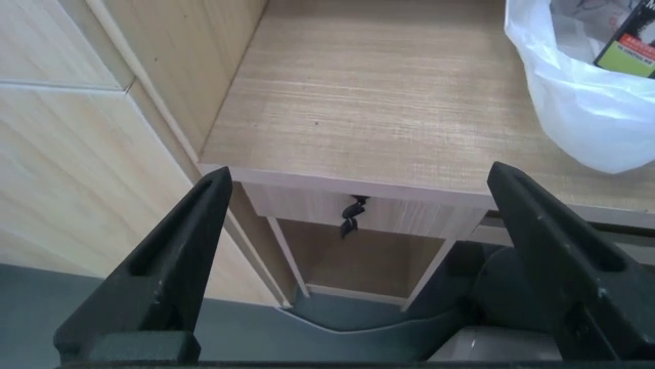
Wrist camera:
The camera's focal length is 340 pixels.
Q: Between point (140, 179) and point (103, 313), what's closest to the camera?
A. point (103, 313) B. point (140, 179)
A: A.
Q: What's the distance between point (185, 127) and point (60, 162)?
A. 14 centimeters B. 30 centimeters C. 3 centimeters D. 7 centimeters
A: A.
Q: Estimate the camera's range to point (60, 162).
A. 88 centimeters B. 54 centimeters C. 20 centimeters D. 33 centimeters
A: D.
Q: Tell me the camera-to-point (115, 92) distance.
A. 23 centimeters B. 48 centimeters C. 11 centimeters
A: A.
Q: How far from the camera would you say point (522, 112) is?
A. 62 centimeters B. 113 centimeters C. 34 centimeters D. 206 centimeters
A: C.
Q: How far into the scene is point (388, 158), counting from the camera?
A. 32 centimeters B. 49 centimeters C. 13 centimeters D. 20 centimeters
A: A.
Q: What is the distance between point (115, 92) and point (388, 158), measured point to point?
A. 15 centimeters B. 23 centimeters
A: B.
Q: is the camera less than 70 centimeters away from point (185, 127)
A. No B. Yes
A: B.
